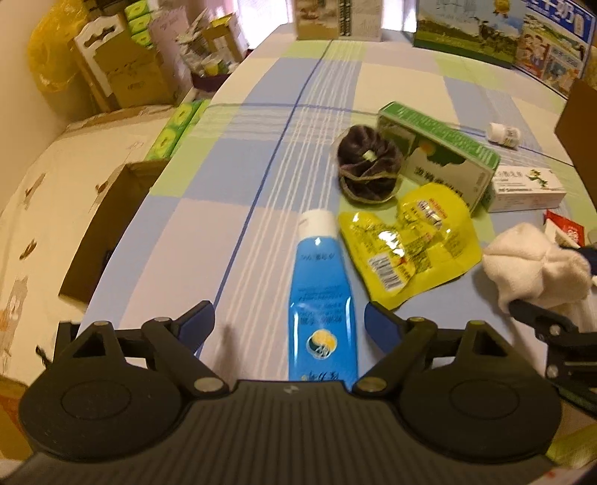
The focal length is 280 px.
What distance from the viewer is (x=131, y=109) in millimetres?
948

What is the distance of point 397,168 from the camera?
0.22m

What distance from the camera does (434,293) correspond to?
7.08 inches

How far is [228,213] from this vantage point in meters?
0.24

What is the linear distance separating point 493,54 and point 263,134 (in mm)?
589

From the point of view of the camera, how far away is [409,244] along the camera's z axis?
0.582 ft

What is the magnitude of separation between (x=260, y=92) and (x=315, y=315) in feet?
1.07

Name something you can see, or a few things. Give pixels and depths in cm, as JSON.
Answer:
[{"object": "dark scrunchie", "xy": [369, 164], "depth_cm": 21.1}, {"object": "white cap", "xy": [318, 224], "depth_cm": 20.5}, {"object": "open cardboard box", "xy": [108, 227], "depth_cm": 50.0}, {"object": "small white bottle", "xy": [503, 134], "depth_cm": 25.5}, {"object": "green box", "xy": [440, 157], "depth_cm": 20.0}, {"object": "white box", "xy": [526, 188], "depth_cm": 19.5}]

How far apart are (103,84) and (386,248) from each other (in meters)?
1.31

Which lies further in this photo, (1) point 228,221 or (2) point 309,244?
(1) point 228,221

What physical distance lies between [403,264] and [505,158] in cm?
23.6

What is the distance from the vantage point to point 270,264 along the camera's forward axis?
205 mm

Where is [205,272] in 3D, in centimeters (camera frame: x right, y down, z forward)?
(-6.6, 2.7, 20.5)

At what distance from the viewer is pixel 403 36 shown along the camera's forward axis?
0.49m

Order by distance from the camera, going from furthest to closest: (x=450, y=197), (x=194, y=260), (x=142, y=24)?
(x=142, y=24) > (x=194, y=260) > (x=450, y=197)

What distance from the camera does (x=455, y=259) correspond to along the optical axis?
0.17m

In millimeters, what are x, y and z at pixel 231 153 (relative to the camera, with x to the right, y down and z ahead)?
(-64, -90, 284)

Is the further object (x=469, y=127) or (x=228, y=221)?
(x=469, y=127)
